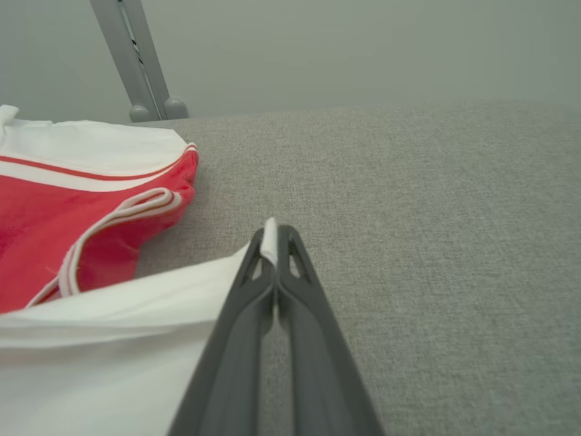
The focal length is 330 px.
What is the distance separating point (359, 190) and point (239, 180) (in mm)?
76

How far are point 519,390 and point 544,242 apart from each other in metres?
0.085

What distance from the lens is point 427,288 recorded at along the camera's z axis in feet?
0.515

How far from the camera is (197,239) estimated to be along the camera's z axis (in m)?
0.177

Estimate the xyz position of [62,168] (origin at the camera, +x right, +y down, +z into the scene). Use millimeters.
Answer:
(-145, -31, 198)

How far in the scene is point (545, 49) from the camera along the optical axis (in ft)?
1.817

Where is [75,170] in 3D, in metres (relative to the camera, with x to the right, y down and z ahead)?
(-0.138, -0.031, 0.200)

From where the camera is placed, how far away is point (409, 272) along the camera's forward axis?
16.3cm

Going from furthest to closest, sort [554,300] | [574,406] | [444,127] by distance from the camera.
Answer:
[444,127]
[554,300]
[574,406]

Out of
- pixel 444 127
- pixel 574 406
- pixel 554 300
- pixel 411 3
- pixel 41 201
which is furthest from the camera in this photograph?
pixel 411 3

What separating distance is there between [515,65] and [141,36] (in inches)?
24.53

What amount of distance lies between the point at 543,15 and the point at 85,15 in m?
0.707

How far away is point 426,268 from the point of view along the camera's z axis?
0.165m

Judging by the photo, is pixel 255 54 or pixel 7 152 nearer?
pixel 7 152

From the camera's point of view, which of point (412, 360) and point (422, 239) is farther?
point (422, 239)

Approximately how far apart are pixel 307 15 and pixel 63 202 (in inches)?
18.27

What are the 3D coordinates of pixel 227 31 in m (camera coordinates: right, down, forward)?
(-0.099, -0.297, 0.510)

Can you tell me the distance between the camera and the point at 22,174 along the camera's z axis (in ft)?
0.616

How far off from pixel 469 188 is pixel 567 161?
0.085 metres

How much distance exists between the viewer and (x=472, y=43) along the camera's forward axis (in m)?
0.541

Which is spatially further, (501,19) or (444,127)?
(501,19)

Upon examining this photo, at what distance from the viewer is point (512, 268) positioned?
0.545 ft

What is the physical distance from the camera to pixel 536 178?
0.216 m
